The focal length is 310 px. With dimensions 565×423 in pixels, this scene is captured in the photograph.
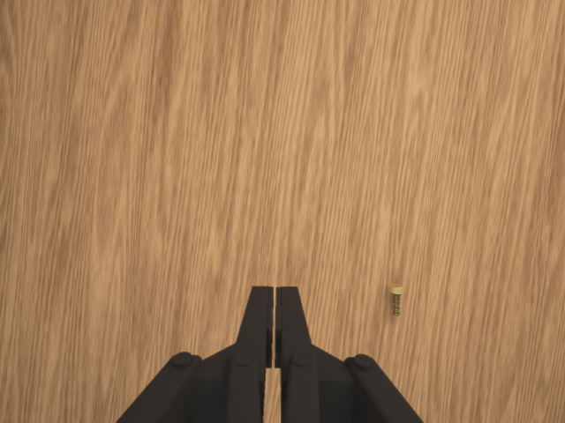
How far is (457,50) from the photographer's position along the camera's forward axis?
22.1cm

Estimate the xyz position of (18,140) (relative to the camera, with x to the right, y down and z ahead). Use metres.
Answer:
(-0.184, -0.049, 0.217)

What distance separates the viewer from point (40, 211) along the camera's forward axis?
0.718 feet

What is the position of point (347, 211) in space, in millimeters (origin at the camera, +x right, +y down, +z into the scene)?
(47, 0, 224)

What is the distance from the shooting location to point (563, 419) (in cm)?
23.4

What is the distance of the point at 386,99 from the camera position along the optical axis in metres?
0.22

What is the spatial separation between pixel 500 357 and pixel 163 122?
29.9 cm

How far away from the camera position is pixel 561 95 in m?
0.22

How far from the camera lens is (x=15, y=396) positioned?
0.22 m

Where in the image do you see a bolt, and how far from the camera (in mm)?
(396, 299), 220 mm

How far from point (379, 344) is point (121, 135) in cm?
23.8

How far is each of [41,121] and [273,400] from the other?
10.15 inches

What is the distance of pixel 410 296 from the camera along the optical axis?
0.23 metres

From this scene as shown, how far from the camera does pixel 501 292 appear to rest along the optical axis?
229 mm

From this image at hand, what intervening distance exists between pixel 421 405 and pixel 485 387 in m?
0.05
